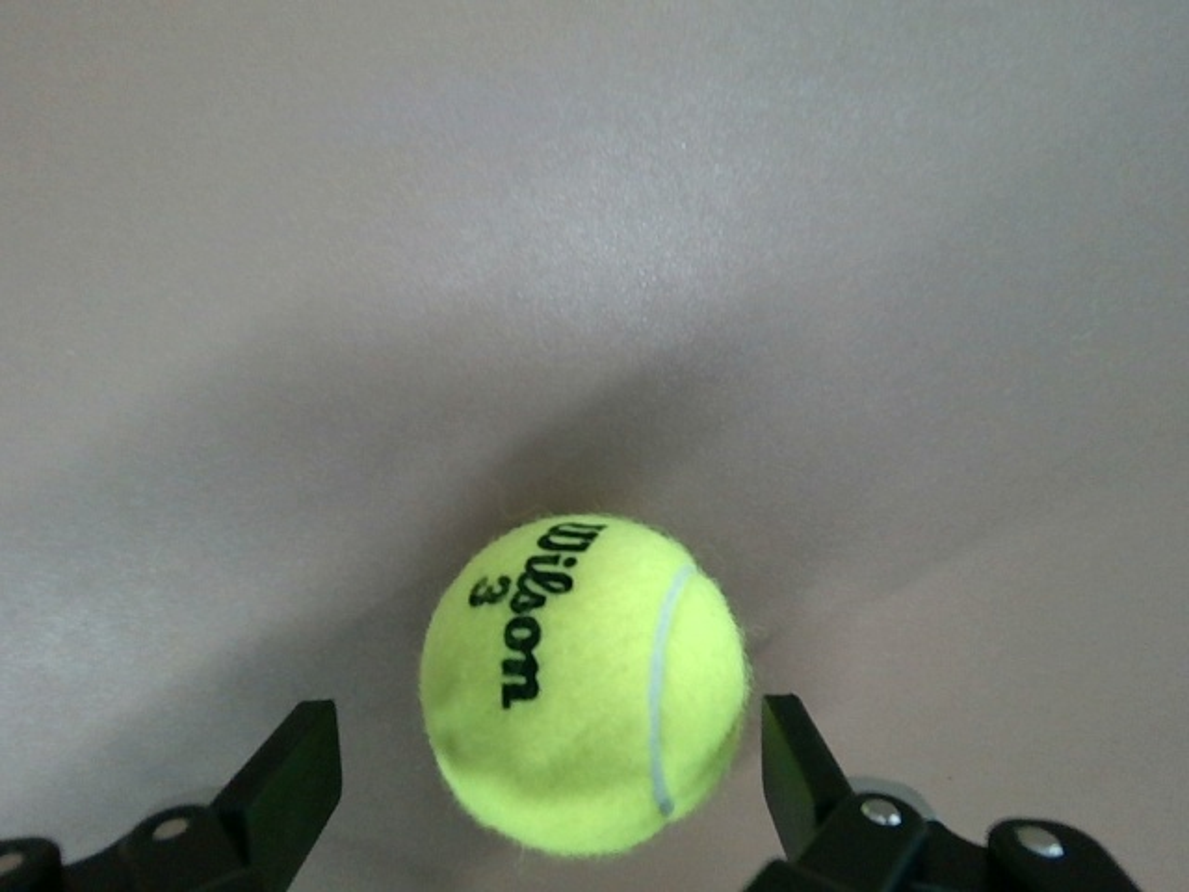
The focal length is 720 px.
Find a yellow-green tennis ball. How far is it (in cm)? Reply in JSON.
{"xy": [584, 664], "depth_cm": 12.9}
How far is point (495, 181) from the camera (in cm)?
16.6
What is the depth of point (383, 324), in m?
0.169
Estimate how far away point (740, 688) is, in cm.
14.3
